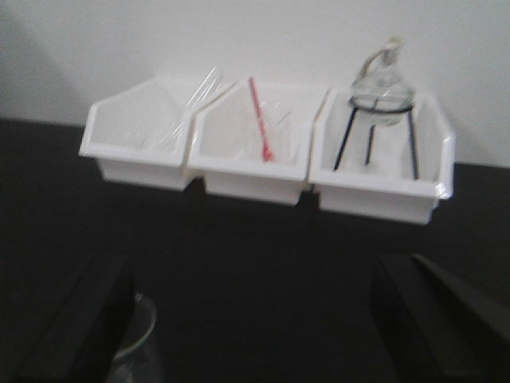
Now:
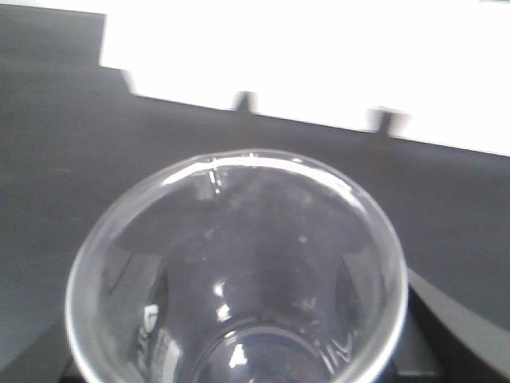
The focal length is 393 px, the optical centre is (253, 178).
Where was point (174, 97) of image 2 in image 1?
[138, 178]
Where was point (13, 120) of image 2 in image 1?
out of view
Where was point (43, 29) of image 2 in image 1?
[29, 136]
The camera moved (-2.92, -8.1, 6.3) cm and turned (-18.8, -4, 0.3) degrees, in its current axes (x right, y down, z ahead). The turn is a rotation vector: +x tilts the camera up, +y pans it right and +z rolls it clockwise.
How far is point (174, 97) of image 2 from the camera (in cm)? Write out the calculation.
Match in image 1: (138, 178)
Lens distortion: small
Without the rotation = (138, 178) rotated by (18.8, 4, -0.3) degrees = (162, 46)
Disparity in y = 46 - 97 = -51 px
Pixels from centre = 46 - 178 = -132 px
Depth = (focal length * move down - pixels from centre * move ahead) / disparity = (393 * (-8.1) - (-132) * 6.3) / (-51) = (-3183.3 - (-831.6)) / (-51) = -2351.7 / (-51) = 46.1 cm
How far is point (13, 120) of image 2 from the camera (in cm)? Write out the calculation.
Match in image 1: out of view, so can't triangulate
Depth by eye ~ 50.0 cm
